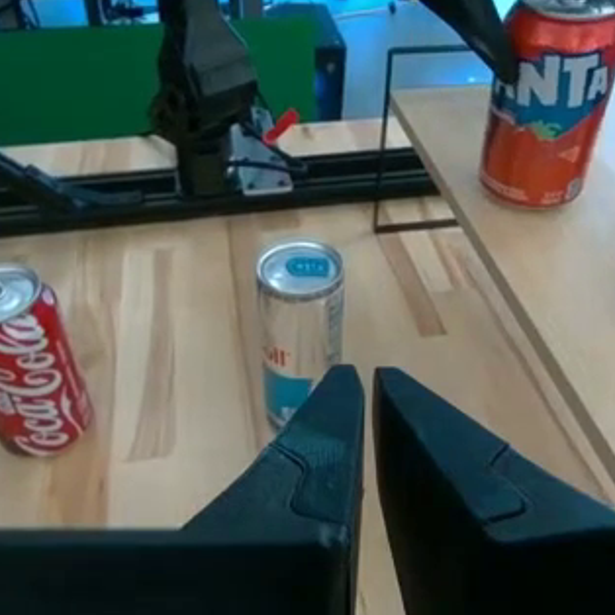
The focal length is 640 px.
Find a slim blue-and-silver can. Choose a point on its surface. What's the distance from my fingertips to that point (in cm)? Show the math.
Where the fingertips would meet: pixel (383, 399), depth ≈ 10.9 cm
Slim blue-and-silver can: pixel (298, 265), depth ≈ 37.3 cm
Forward = object depth - fingertip depth = 37.3 - 10.9 = 26.4 cm
Right of the fingertips ≈ -2.4 cm
Down from the fingertips ≈ -3.3 cm
Straight-line distance = √(forward² + right² + down²) = √(26.4² + (-2.4)² + (-3.3)²) = 26.7 cm
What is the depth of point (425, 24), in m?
3.602
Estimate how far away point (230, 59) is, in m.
0.554
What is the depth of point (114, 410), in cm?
45.9
